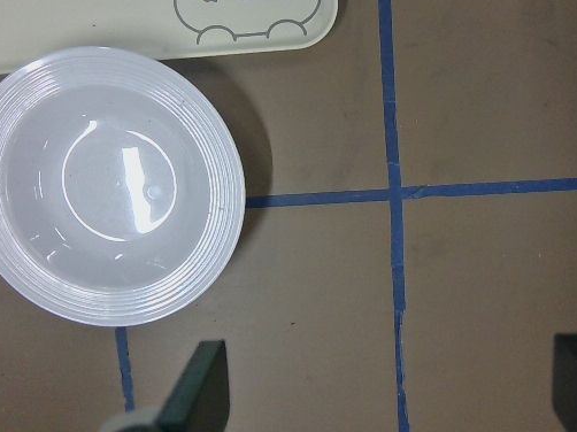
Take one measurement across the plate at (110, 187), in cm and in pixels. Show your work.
Actual span ≈ 22.1 cm
Edges: (110, 48), (110, 325)
Span in the image = 325 − 48 = 277 px
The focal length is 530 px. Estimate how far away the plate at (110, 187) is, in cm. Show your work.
Depth = focal length × actual span ÷ span in the image = 530 × 22.1 ÷ 277 = 42.3 cm
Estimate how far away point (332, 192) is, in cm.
44.3
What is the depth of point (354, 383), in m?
0.472
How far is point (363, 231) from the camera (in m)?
0.448
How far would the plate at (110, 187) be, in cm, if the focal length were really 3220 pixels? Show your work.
Depth = focal length × actual span ÷ span in the image = 3220 × 22.1 ÷ 277 = 256.9 cm
